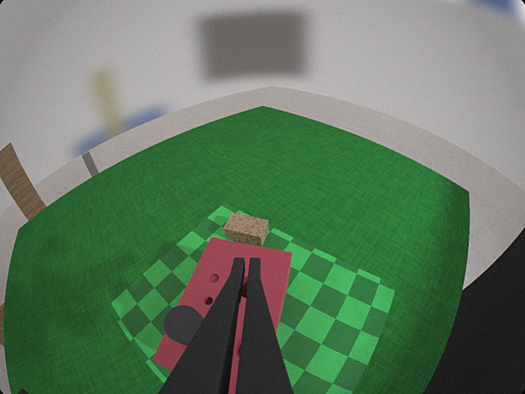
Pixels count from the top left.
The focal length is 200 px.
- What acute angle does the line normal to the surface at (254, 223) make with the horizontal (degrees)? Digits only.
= 90
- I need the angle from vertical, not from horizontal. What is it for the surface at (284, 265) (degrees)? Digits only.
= 90
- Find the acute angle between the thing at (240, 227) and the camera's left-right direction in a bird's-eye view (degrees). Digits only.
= 18
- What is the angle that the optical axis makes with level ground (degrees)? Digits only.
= 41
